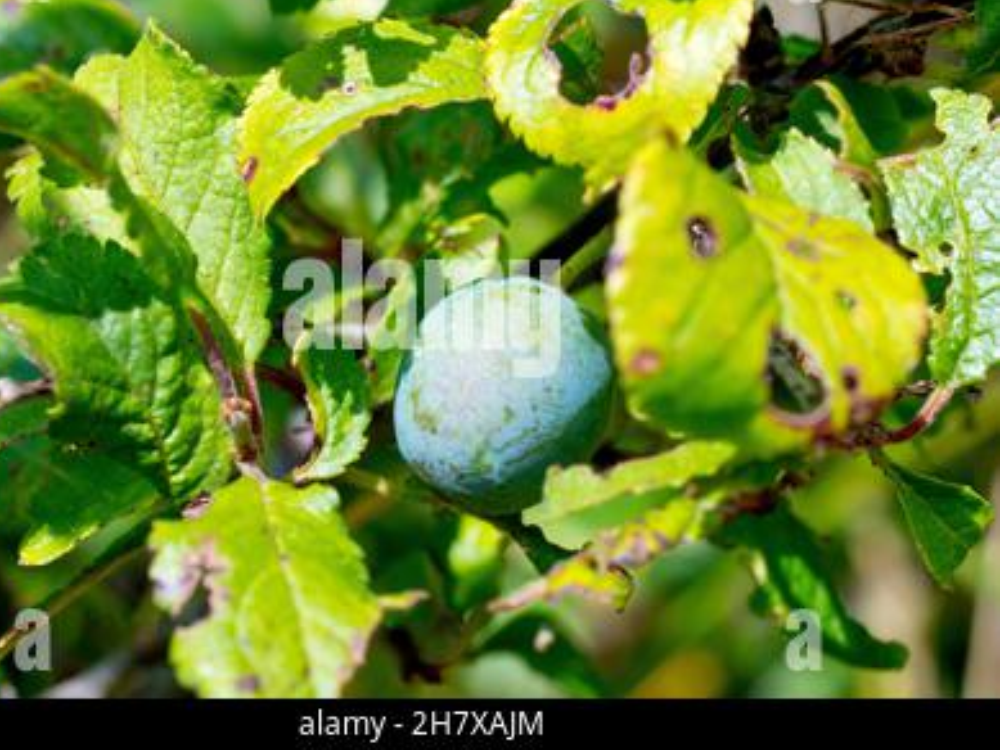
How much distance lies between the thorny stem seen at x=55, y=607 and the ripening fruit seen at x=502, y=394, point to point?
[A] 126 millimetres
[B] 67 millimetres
B
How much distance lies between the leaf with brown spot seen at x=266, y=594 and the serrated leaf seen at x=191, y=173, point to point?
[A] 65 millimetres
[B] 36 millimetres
A
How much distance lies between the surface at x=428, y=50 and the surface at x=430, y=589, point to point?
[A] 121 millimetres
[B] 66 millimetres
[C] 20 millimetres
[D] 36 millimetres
A
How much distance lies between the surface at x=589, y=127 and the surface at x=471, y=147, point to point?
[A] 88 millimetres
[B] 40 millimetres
A
